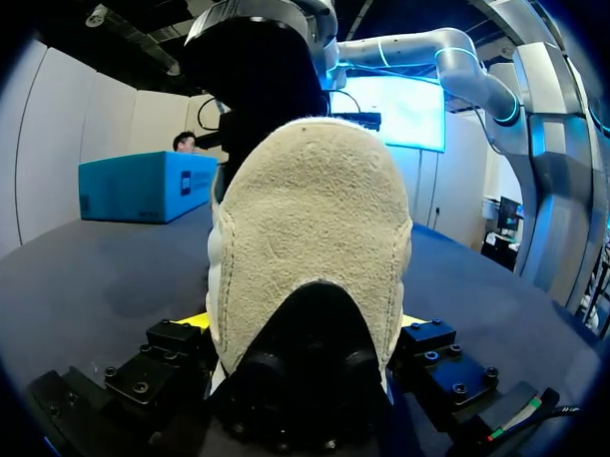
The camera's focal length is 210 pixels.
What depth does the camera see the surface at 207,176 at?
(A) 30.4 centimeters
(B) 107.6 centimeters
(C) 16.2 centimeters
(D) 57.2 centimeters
D
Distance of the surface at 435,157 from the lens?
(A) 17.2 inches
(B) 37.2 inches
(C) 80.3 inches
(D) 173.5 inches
C
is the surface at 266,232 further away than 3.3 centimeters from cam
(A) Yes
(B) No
A
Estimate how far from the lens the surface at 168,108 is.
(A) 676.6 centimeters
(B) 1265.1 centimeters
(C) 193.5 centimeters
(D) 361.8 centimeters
C
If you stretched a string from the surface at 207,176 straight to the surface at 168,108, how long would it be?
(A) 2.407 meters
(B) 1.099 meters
A
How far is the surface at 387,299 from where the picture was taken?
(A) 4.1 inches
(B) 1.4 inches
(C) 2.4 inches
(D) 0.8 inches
C
